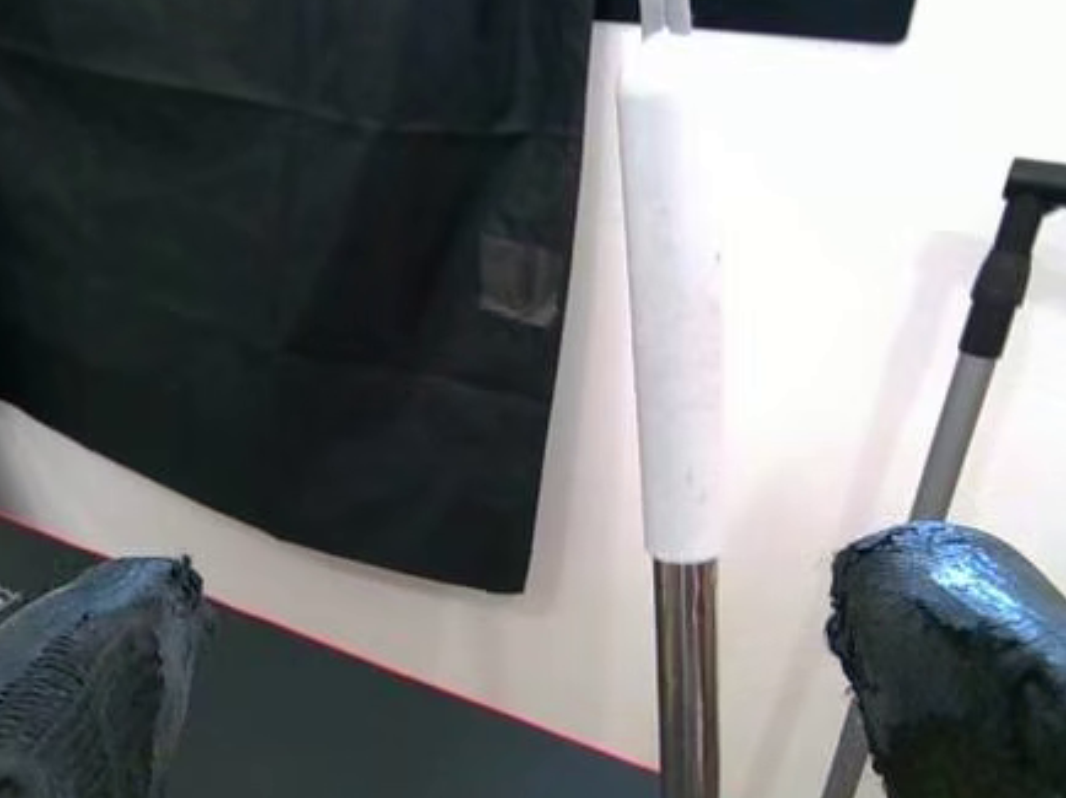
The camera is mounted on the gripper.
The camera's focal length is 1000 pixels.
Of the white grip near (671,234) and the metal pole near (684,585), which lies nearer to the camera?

The white grip.

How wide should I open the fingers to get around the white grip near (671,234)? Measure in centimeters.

~1.9 centimeters.

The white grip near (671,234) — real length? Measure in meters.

~0.119 meters.

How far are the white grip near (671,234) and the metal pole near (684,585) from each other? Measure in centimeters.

~8.7 centimeters.

